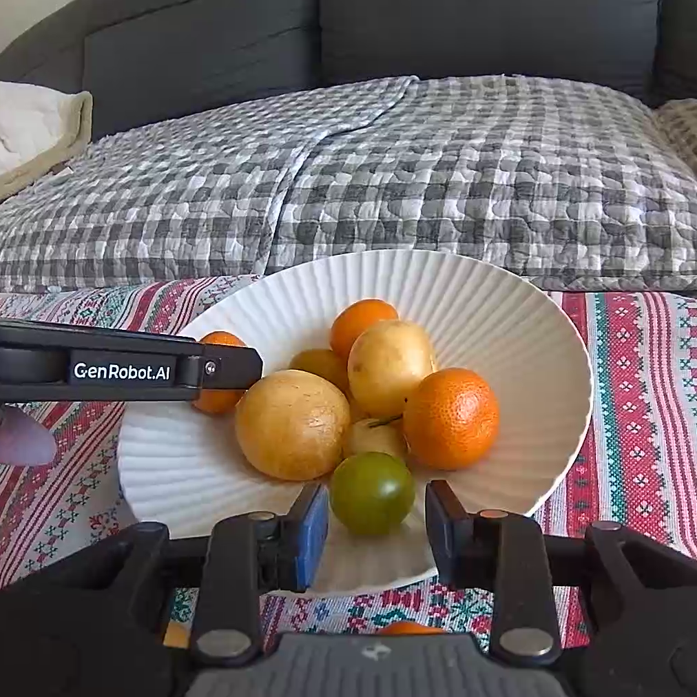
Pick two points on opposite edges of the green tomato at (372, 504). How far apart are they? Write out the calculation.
Actual size: about 2.6 cm
Edges: (372, 451), (372, 535)
Size in pixels = 535 - 451 = 84 px
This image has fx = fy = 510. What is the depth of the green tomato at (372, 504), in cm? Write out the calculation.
Depth = focal length * actual size / size in pixels = 510 * 2.6 / 84 = 15.8 cm
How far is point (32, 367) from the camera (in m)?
0.11
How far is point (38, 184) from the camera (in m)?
0.75
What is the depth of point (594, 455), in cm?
20.7
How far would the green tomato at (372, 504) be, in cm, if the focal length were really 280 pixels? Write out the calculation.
Depth = focal length * actual size / size in pixels = 280 * 2.6 / 84 = 8.7 cm
